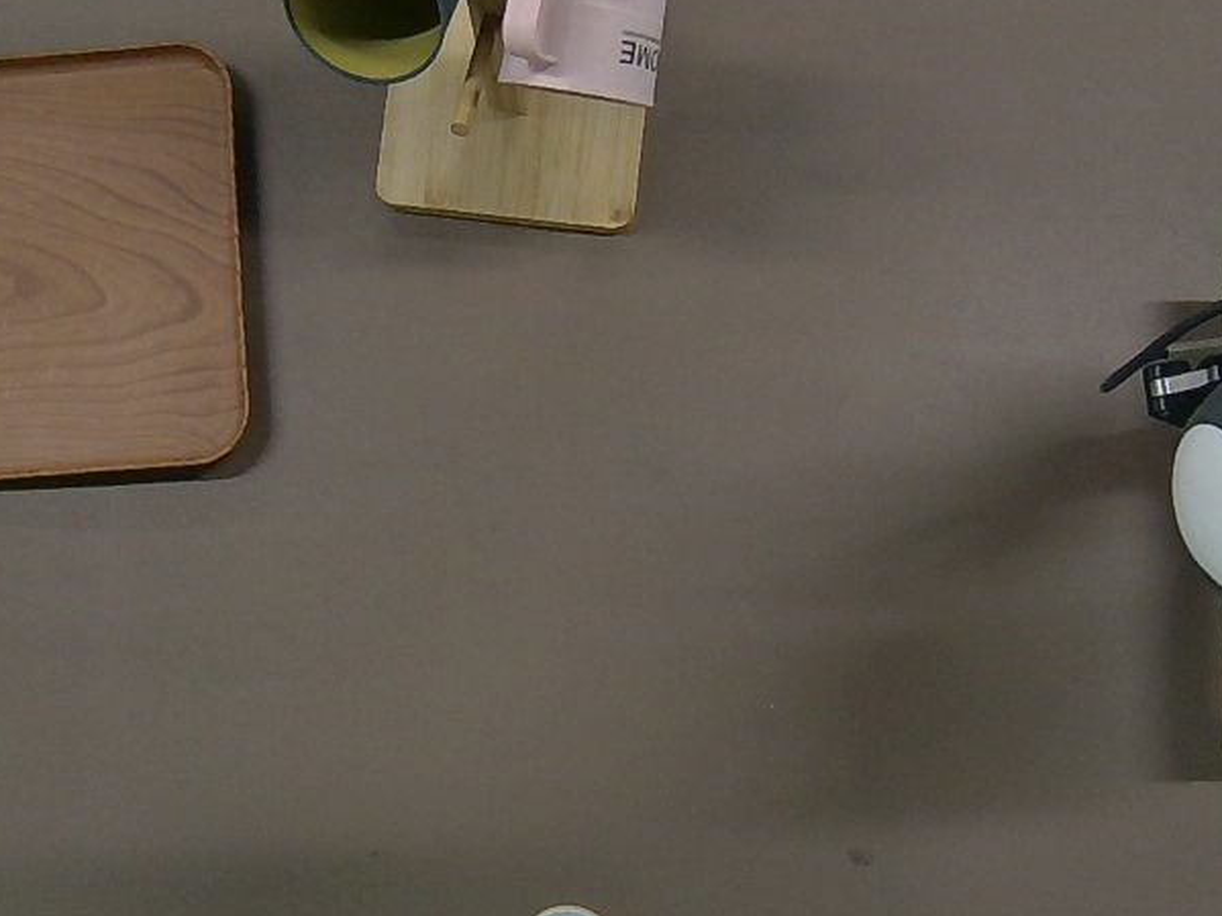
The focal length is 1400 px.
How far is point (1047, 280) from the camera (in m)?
0.87
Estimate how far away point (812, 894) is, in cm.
83.7
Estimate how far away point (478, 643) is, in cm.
84.5
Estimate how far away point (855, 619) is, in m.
0.85
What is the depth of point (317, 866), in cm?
83.8
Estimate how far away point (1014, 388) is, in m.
0.86
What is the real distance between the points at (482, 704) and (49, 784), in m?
0.26
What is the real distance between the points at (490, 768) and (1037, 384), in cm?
40.9
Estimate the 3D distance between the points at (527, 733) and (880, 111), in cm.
44.6
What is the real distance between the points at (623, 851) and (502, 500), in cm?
22.4
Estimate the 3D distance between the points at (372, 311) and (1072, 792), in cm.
51.8
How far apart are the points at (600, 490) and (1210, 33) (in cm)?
48.3
